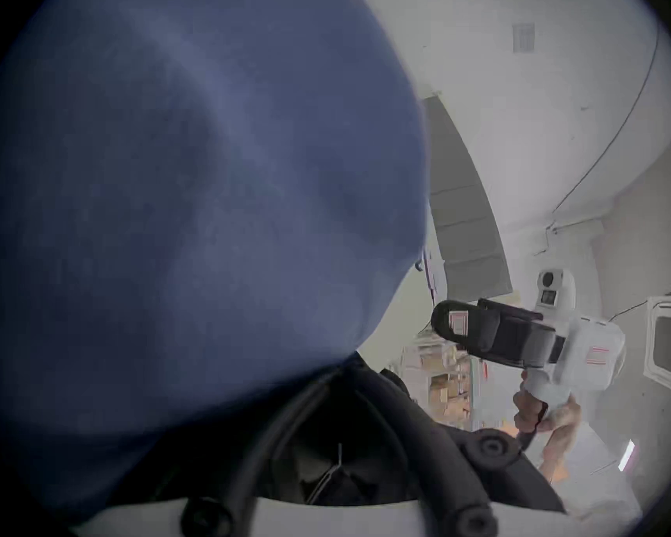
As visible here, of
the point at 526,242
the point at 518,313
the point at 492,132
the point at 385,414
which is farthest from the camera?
the point at 526,242

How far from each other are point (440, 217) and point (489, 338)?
0.82 meters

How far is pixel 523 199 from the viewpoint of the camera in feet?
7.24

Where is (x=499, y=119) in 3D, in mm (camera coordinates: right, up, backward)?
(1205, 1093, -1079)

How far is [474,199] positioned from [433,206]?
0.615 ft

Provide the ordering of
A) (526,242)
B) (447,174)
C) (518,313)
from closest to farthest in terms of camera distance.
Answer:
(518,313) < (447,174) < (526,242)

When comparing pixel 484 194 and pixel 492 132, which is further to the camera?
pixel 492 132

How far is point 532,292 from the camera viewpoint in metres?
2.99

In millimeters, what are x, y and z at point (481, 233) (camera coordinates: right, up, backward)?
(595, 139, -769)

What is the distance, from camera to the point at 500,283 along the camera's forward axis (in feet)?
2.31

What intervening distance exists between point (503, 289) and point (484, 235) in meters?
0.23

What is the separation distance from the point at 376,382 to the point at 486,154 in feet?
7.14

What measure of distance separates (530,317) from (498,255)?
0.78 meters

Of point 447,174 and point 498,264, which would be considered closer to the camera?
point 498,264

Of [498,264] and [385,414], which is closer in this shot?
[385,414]

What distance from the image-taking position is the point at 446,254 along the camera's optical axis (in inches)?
32.28

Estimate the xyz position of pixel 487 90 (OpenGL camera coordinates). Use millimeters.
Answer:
(956, 1120, -868)

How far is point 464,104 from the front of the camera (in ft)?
3.33

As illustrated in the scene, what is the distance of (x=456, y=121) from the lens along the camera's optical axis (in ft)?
3.85

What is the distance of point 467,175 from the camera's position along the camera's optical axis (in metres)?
0.82

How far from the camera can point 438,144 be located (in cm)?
89.6

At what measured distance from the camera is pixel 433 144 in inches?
35.66
